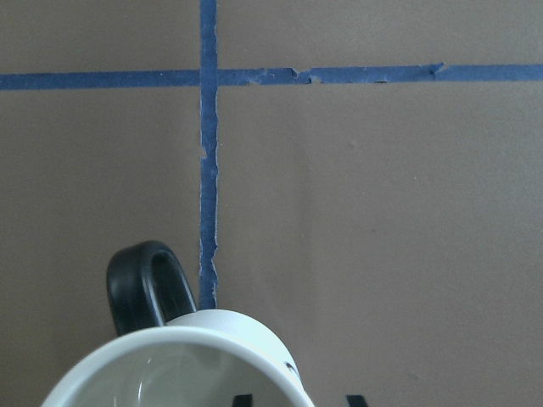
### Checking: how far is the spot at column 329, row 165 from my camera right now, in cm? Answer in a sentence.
From the viewpoint of this photo, the spot at column 329, row 165 is 22 centimetres away.

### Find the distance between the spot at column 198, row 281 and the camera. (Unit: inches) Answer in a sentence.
The distance from the camera to the spot at column 198, row 281 is 8 inches.

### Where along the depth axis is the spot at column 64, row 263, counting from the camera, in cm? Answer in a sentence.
From the lens, the spot at column 64, row 263 is about 22 centimetres away.

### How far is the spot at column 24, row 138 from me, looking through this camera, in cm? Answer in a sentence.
The spot at column 24, row 138 appears at a camera distance of 22 centimetres.

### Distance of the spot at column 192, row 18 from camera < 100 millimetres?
Nope.

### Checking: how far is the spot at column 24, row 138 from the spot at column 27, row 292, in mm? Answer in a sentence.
distance from the spot at column 24, row 138 to the spot at column 27, row 292 is roughly 87 millimetres

